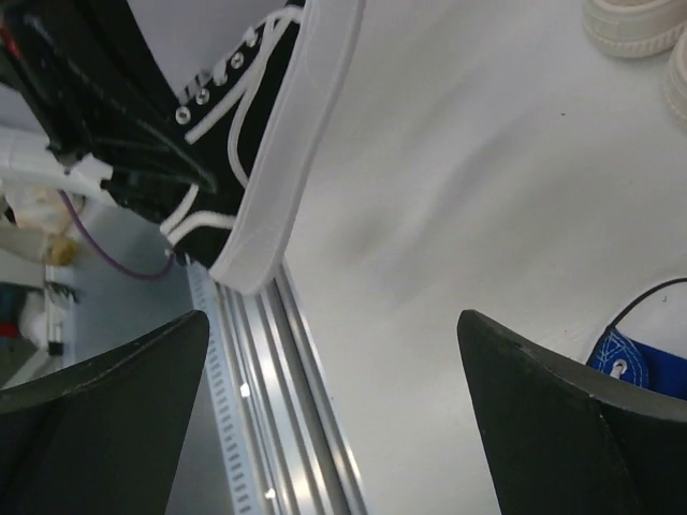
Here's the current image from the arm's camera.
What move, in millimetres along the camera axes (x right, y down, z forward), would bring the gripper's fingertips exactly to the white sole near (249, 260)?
(-60, -21, 137)
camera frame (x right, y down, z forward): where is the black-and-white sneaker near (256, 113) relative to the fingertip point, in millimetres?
(-48, -108, 101)
